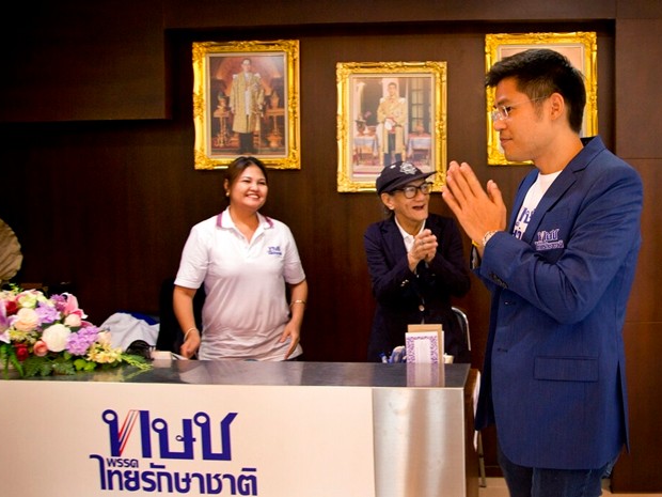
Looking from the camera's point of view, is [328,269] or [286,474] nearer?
[286,474]

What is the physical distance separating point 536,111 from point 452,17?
2.35 m

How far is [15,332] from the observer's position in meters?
2.43

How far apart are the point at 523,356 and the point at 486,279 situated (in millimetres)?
234

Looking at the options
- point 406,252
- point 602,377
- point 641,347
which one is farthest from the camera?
point 641,347

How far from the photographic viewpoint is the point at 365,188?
14.7 ft

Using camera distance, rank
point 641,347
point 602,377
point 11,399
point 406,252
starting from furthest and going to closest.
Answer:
point 641,347, point 406,252, point 11,399, point 602,377

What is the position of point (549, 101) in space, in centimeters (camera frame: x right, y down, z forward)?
(56, -38, 208)

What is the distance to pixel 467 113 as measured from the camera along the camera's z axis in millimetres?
4436

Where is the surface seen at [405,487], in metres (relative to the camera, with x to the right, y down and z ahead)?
(0.19, 0.62, 2.10)

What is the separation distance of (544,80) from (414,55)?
2.43m

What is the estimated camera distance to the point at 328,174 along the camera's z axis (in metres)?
4.52

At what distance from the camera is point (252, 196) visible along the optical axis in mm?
3855

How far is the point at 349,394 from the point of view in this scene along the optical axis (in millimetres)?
2126

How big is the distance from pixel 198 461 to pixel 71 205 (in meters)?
2.83

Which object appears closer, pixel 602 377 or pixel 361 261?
pixel 602 377

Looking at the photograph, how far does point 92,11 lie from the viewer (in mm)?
4451

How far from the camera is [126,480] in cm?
225

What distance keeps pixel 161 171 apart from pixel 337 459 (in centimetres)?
284

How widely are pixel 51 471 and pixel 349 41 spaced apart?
2.93 m

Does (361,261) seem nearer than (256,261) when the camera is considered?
No

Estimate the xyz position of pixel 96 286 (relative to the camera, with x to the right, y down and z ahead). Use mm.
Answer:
(-1349, 221, 4686)

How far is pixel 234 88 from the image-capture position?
450 cm
